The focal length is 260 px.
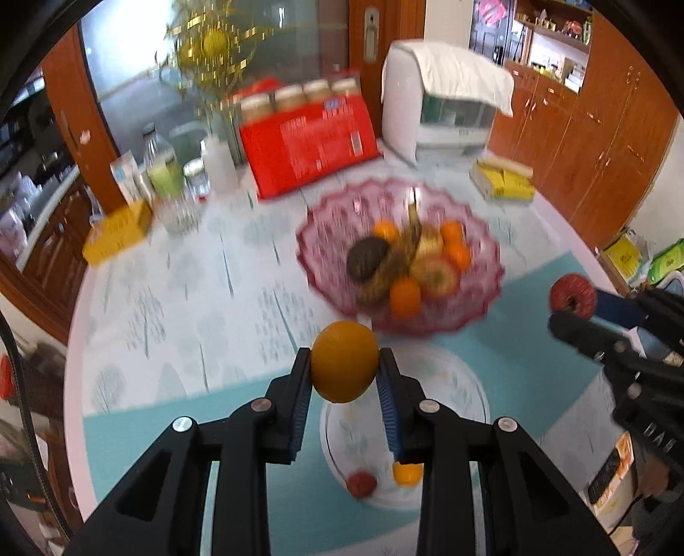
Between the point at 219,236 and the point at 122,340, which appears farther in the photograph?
the point at 219,236

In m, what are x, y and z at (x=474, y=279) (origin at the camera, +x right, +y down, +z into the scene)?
(0.181, -0.015, 0.321)

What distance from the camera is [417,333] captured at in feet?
0.830

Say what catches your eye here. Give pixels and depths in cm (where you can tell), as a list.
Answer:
- red box [308, 146]: 43.8 cm
- pink glass fruit bowl [316, 227]
- small red fruit [361, 484]: 20.8 cm
- white plate [453, 385]: 28.8 cm
- cloth [456, 71]

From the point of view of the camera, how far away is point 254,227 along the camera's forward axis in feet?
1.448

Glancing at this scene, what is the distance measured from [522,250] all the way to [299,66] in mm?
636

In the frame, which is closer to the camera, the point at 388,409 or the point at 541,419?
the point at 388,409

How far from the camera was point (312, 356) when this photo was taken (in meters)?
0.111

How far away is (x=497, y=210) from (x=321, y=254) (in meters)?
0.402

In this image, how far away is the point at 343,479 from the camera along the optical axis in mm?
233

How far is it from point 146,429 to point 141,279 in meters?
0.269

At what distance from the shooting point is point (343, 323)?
0.116 metres

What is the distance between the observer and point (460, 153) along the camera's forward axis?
549mm

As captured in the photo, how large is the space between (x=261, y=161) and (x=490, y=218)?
452 mm

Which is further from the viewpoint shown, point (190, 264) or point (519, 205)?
point (519, 205)

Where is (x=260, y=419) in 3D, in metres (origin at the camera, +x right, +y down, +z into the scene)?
(-0.025, 0.040, 0.072)

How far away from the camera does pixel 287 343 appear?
32.3cm

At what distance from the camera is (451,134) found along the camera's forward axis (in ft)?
1.513
